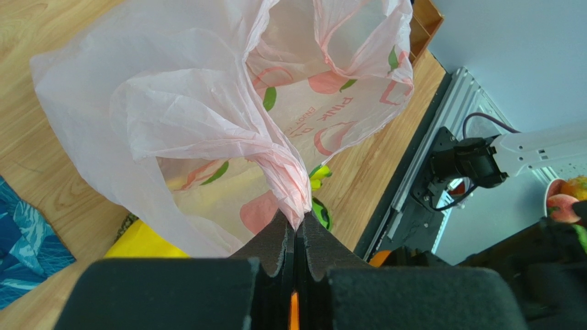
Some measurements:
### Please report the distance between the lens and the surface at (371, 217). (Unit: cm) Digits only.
54.5

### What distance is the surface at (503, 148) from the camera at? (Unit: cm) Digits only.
48.2

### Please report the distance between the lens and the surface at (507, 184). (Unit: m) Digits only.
0.756

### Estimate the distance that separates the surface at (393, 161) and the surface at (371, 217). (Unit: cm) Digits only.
12.6

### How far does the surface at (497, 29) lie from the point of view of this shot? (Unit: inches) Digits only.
26.0

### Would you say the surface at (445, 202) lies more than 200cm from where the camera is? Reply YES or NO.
NO

